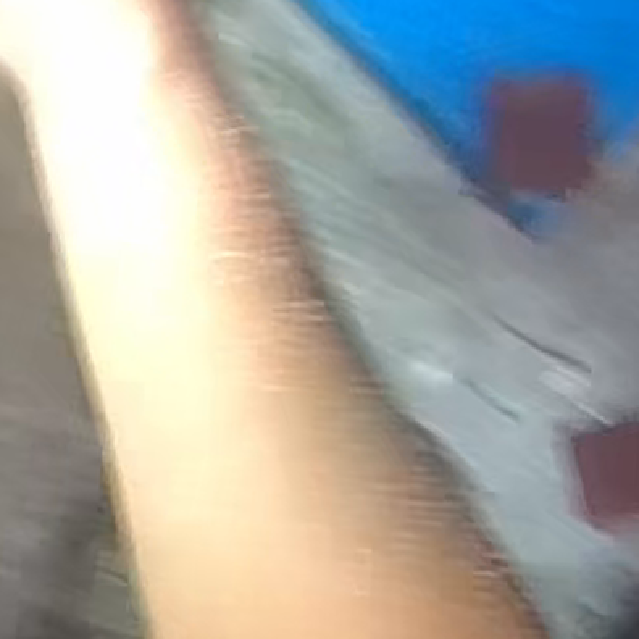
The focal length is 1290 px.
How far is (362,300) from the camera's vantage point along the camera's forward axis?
0.745m

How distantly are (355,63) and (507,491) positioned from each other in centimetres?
25.8

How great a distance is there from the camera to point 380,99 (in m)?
0.739

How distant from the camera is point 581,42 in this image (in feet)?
2.382

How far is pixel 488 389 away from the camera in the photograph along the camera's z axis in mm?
738

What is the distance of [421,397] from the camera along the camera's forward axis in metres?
0.744

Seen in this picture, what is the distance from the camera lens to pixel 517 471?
2.410 ft

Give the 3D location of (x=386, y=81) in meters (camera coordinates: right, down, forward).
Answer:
(0.039, -0.134, 0.737)

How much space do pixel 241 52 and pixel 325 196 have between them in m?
0.092

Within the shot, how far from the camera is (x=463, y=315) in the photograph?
2.432 ft

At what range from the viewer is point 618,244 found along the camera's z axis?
2.408 ft

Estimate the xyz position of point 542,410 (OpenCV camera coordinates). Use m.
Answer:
(0.129, 0.053, 0.735)

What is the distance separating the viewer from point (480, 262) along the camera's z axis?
0.739 m

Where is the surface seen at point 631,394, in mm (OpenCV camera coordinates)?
(181, 43, 733)
